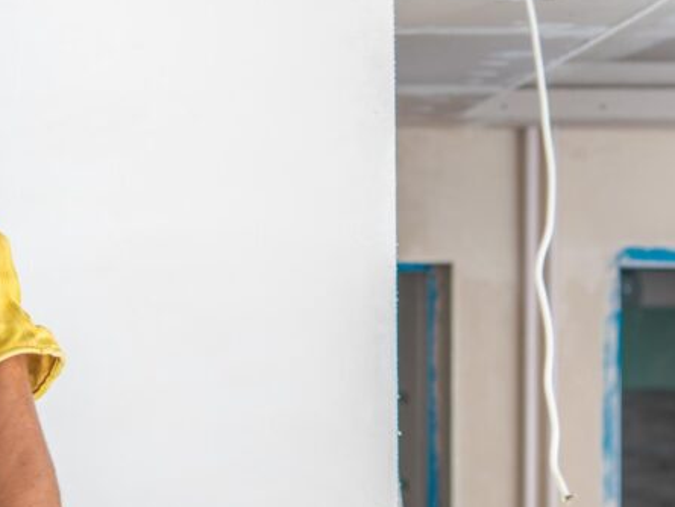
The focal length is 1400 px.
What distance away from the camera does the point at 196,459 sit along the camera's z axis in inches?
67.0

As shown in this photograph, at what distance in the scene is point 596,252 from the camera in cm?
439

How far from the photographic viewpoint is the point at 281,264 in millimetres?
1714

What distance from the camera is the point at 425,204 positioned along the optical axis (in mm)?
4427

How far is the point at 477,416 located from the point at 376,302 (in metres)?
2.76

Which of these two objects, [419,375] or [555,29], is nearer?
[555,29]

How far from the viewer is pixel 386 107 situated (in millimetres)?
1737

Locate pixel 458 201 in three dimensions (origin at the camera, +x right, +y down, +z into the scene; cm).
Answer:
(38, -16, 444)

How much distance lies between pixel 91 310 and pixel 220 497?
0.28 meters

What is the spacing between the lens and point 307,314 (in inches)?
67.7

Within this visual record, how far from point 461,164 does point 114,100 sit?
2821 mm

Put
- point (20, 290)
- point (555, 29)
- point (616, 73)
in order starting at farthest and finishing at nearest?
point (616, 73)
point (555, 29)
point (20, 290)

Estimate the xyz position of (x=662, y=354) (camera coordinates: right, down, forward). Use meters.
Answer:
(1.58, 0.50, 7.02)

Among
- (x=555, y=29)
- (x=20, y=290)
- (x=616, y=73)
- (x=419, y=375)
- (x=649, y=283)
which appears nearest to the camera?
(x=20, y=290)

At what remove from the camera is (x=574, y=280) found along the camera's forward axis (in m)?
4.39

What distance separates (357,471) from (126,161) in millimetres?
473

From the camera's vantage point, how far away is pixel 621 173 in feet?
14.4

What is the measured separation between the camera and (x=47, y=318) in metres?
1.68

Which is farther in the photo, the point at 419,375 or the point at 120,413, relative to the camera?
the point at 419,375

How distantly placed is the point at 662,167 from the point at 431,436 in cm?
112

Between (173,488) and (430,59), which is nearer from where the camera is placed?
(173,488)

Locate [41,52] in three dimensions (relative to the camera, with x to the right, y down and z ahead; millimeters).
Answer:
(-360, -245, 1687)

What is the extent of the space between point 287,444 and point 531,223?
2774mm
